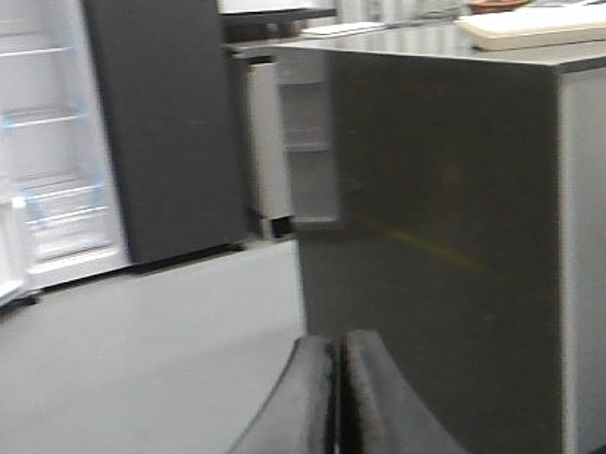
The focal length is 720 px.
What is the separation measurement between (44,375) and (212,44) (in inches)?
53.45

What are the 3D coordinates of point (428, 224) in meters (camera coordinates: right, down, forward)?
(0.211, -0.005, 1.212)

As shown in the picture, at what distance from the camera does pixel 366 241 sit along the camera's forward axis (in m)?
1.40

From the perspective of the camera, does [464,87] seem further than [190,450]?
No

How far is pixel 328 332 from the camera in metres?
1.65

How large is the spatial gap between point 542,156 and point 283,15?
253.3 cm

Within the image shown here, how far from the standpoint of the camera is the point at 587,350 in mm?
1549

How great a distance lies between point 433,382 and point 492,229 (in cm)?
37.0

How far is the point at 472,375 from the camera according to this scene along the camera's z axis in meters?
1.21

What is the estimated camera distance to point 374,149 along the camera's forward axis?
1.30 meters

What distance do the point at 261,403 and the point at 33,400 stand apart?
0.65m

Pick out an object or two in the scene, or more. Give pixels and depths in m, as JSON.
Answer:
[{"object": "dark grey end panel", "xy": [440, 246], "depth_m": 1.199}, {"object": "fridge", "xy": [153, 69], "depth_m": 2.733}, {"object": "pale board", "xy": [587, 21], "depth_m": 1.089}]

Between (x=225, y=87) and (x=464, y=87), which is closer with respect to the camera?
(x=464, y=87)

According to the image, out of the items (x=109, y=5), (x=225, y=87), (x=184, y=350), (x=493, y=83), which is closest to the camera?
(x=493, y=83)

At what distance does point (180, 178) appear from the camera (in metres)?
2.89

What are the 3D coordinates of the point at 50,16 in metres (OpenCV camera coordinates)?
(-1.007, -0.844, 2.945)

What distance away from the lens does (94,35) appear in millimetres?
2635

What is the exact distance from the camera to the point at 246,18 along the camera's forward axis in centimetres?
315.0
